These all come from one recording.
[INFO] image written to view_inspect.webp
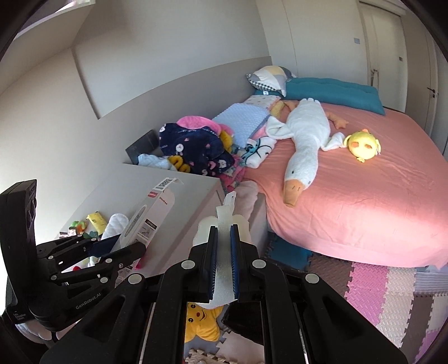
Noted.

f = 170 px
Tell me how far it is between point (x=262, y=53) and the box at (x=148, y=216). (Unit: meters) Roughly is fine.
2.52 m.

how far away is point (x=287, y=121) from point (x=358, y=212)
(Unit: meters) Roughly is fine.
0.67 m.

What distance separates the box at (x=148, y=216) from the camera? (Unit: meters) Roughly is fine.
0.17 m.

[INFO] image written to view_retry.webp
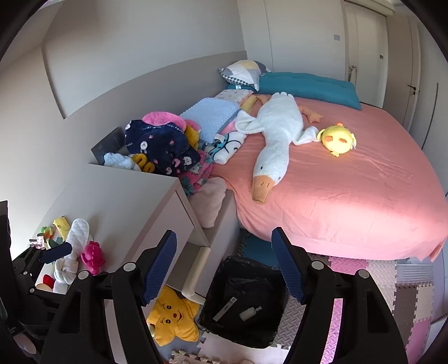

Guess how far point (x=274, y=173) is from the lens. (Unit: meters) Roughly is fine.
0.64 m.

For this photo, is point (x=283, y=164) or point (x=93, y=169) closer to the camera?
Point (x=93, y=169).

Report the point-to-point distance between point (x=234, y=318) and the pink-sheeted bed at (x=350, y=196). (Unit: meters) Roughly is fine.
0.79 m.

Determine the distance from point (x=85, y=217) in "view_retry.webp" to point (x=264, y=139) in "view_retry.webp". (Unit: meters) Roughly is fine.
0.88 m.

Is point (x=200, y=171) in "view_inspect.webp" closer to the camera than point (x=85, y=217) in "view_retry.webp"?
No.

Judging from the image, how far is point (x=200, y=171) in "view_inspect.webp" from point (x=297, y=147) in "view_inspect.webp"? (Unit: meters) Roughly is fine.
0.50 m.

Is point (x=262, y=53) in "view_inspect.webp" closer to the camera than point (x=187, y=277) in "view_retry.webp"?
No.

